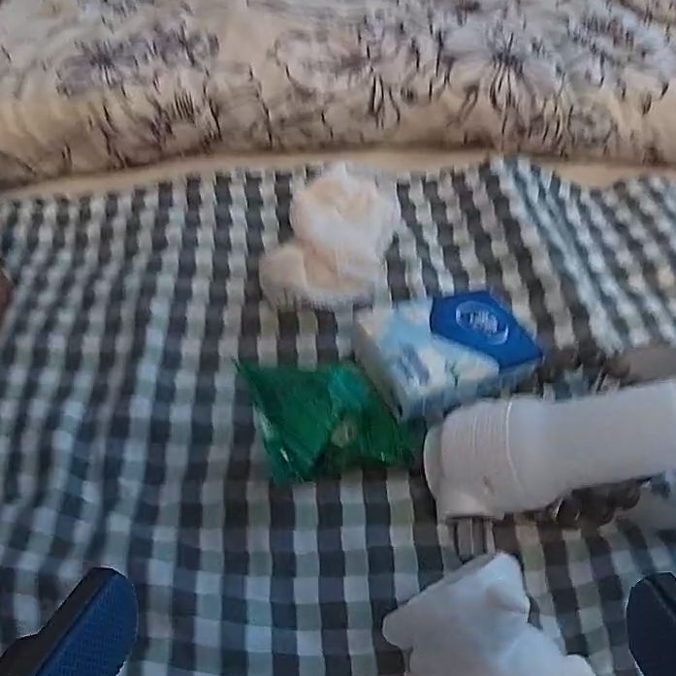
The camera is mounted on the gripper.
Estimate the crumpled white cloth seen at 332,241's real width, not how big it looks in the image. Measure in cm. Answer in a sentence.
To fit around the crumpled white cloth seen at 332,241, the fingers should spread 4.8 centimetres.
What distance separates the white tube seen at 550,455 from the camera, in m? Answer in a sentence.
The camera sees the white tube seen at 550,455 at a depth of 0.202 metres.
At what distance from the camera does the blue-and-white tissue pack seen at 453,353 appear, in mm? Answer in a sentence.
In this image, the depth of the blue-and-white tissue pack seen at 453,353 is roughly 243 millimetres.
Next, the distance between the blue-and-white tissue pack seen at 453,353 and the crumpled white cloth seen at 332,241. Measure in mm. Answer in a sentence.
The estimated distance from the crumpled white cloth seen at 332,241 to the blue-and-white tissue pack seen at 453,353 is 77 millimetres.
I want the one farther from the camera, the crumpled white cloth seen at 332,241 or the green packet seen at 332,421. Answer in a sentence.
Of the crumpled white cloth seen at 332,241 and the green packet seen at 332,421, the more distant from the viewpoint is the crumpled white cloth.
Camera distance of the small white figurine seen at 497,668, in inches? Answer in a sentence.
From where the picture was taken, the small white figurine seen at 497,668 is about 6.7 inches away.
